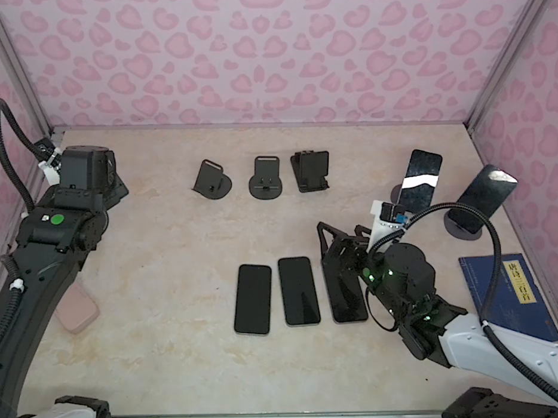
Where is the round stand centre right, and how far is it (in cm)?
(265, 184), 105.5 cm
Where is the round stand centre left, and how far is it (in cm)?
(211, 181), 104.9 cm
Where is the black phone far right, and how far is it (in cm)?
(486, 193), 94.2 cm
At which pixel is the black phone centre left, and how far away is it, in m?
(254, 299), 0.912 m
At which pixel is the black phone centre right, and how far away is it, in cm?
(299, 288), 92.9 cm
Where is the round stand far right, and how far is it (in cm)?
(456, 230), 102.6 cm
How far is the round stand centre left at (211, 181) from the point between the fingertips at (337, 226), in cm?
32.9
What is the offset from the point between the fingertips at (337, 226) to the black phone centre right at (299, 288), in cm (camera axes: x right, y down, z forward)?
-6.2, 13.9, 7.5
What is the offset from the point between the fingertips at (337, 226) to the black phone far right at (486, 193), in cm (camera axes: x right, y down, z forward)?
33.4, -5.7, 8.9
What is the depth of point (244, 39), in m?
1.06
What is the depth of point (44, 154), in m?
0.65
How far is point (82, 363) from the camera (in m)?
0.84
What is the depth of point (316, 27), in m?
1.04
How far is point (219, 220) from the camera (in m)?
1.03
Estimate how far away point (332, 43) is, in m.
1.07
